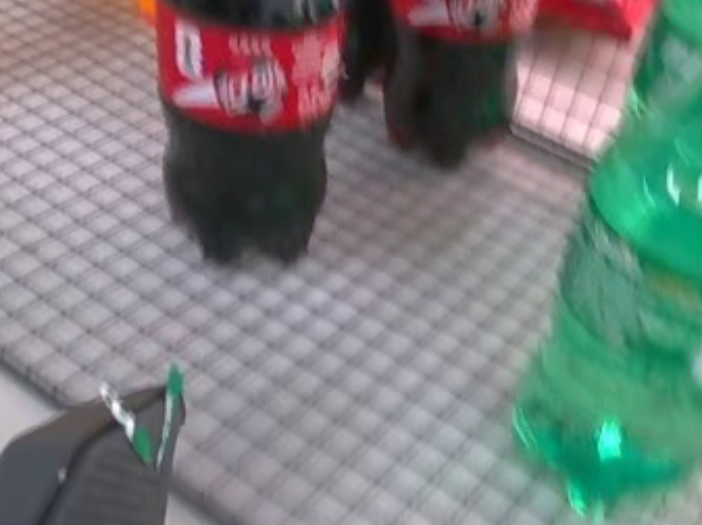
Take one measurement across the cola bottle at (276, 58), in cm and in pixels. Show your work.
Physical size: about 6.0 cm
Opposite edges: (159, 62), (340, 56)
Apparent size = sqrt((340 - 159)^2 + (62 - 56)^2) = 181 px
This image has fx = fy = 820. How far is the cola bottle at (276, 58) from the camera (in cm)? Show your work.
Distance from the camera = focal length * physical size / apparent size = 820 * 6.0 / 181 = 27.2 cm
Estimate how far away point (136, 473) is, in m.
0.086
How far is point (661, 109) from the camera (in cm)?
20.1
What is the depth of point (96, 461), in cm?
7.5
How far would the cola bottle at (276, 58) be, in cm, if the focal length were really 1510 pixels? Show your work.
Distance from the camera = focal length * physical size / apparent size = 1510 * 6.0 / 181 = 50.1 cm
